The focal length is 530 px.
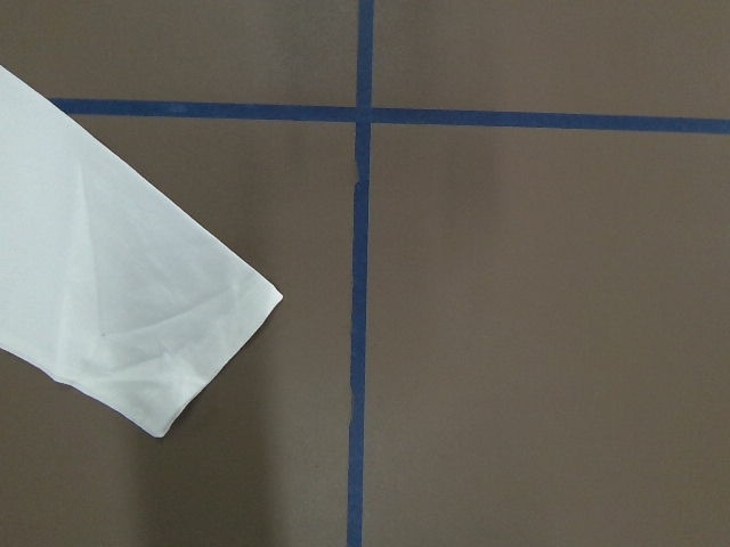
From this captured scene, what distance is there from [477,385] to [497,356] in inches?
0.94

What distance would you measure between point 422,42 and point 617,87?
5.25 inches

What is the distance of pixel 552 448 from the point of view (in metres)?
0.35

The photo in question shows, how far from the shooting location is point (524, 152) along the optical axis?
13.71 inches

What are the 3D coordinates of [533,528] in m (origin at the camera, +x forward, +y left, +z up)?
(0.353, -0.112, -0.172)

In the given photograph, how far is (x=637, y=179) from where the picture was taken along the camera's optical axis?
352 millimetres

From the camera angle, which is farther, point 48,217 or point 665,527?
point 665,527

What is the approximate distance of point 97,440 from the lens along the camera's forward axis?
339mm

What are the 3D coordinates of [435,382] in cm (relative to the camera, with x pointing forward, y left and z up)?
(34.8, -4.5, -7.3)

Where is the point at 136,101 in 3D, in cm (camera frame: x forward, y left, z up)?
(33.5, 14.6, 10.8)

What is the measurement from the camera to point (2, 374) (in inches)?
13.21

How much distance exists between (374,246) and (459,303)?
0.221 ft

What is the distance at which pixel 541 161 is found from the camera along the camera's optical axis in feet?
1.15

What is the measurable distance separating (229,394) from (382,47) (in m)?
0.25

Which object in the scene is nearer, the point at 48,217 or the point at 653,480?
the point at 48,217

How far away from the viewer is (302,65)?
1.115 ft

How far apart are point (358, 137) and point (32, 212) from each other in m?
0.21

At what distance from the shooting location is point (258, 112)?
33.9cm

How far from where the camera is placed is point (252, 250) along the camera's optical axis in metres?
0.34

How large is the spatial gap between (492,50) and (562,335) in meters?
0.19
